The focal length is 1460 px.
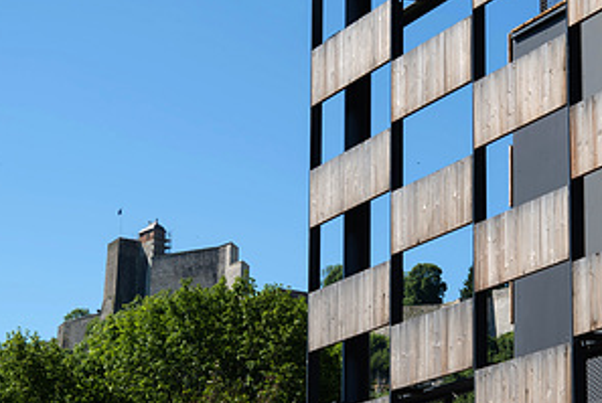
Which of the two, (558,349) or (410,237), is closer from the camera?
(558,349)

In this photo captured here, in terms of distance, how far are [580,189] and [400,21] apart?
224 inches

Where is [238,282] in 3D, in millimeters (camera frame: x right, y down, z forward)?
(-2240, 2892, 51972)

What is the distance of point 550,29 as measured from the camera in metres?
21.7

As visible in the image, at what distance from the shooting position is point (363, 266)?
22296 mm

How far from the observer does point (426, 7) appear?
72.2 ft

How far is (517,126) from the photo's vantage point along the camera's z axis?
18.7 metres

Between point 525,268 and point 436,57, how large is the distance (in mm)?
3984

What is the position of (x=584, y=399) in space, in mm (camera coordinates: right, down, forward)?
(3293, 2303, 16857)

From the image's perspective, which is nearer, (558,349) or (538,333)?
(558,349)

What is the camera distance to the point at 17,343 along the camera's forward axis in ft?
160

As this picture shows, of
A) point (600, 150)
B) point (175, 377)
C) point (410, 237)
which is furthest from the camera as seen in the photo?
point (175, 377)

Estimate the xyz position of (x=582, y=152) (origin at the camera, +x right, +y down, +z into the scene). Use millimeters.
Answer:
(3302, -568, 17178)

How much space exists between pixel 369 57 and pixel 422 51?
153 cm

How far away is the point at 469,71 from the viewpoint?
1993 centimetres

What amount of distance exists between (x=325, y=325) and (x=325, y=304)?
32 centimetres

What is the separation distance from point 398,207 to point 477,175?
79.5 inches

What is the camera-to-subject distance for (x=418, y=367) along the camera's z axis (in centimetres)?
2012

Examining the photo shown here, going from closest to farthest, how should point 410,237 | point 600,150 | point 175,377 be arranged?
point 600,150 < point 410,237 < point 175,377

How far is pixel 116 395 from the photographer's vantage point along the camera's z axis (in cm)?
4761

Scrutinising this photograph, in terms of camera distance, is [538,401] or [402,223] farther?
[402,223]

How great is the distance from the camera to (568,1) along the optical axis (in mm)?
17949

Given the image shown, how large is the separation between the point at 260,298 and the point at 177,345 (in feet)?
10.9
